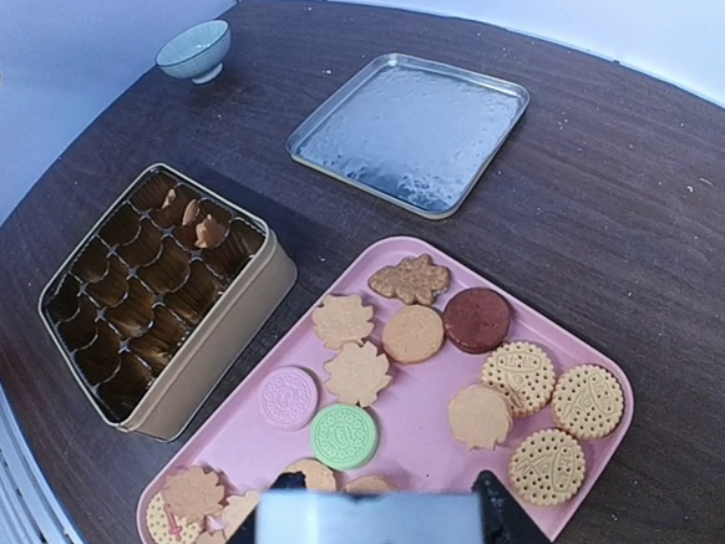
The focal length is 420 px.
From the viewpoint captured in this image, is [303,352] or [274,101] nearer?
[303,352]

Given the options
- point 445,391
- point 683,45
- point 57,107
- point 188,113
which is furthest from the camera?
point 57,107

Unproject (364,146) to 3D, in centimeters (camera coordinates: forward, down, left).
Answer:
(38.3, -11.7, -0.1)

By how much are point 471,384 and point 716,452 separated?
0.185 m

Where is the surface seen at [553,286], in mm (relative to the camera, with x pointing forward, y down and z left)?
(282, 11, -137)

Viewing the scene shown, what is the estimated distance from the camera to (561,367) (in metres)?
0.247

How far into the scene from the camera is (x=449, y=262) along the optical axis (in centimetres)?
29.5

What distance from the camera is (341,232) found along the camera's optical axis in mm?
344

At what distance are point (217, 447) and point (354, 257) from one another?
0.177 metres

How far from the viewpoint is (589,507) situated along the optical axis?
0.205 metres

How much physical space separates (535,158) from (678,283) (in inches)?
6.41

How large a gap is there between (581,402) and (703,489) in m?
0.115

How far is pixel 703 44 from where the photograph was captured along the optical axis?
0.313m

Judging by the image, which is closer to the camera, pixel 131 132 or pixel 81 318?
pixel 81 318

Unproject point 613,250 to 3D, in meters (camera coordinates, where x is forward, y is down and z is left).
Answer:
(0.284, -0.016, -0.192)

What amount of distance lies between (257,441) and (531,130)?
1.149 ft

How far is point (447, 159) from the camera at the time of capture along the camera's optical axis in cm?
35.4

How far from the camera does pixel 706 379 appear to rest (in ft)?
0.722

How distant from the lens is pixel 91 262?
0.333m

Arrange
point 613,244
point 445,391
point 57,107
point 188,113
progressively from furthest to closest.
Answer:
point 57,107 → point 188,113 → point 613,244 → point 445,391

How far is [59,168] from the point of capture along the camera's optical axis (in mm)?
521

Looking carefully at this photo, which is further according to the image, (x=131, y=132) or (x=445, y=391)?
(x=131, y=132)

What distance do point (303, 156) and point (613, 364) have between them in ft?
1.051
